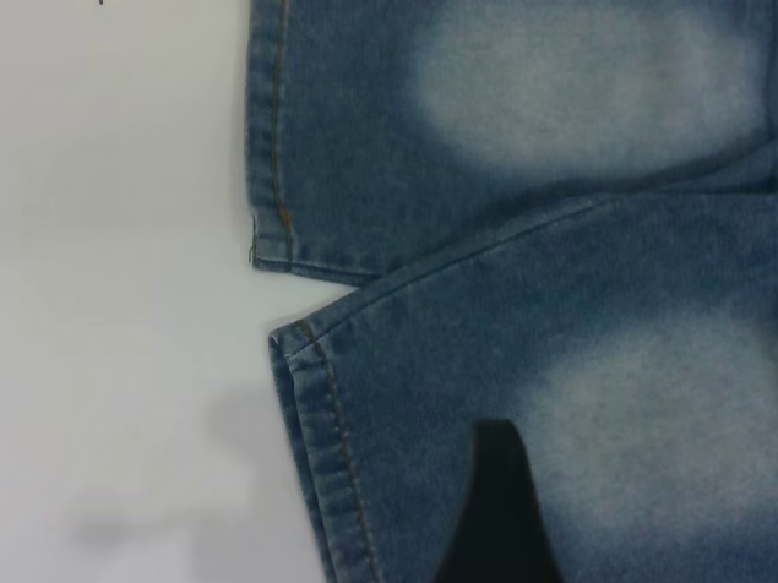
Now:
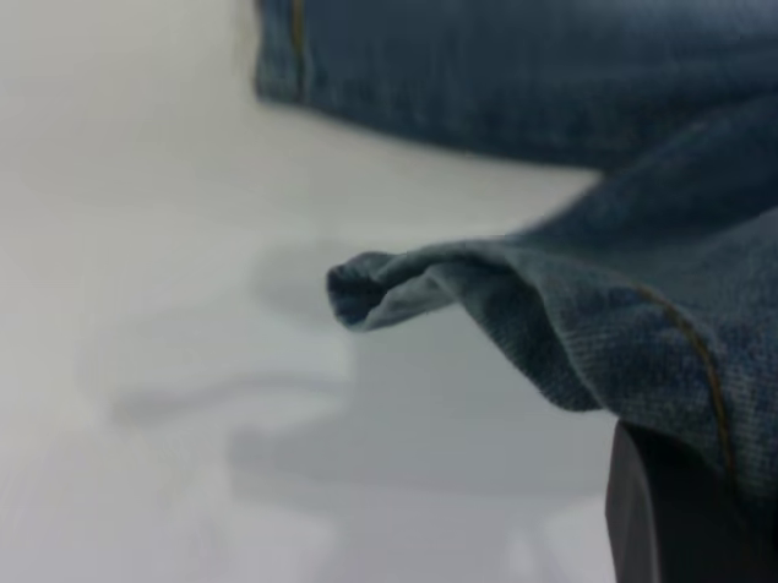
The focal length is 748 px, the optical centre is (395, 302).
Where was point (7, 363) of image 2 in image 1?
[152, 424]
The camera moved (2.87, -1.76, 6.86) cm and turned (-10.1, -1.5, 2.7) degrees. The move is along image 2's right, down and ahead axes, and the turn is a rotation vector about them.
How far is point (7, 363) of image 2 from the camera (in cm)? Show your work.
Same point in image 1: (152, 424)
Lens distortion: small
With the camera's turn undone = (152, 424) rotated by (10.1, 1.5, -2.7) degrees = (180, 301)
Disparity in x = 180 − 7 = 173 px
Pixels from centre = 180 − 395 = -215 px
Depth = (focal length × move right − pixels from centre × move ahead) / disparity = (748 × 2.87 − (-215) × 6.86) / 173 = (2146.76 − (-1474.9)) / 173 = 3621.66 / 173 = 20.9 cm
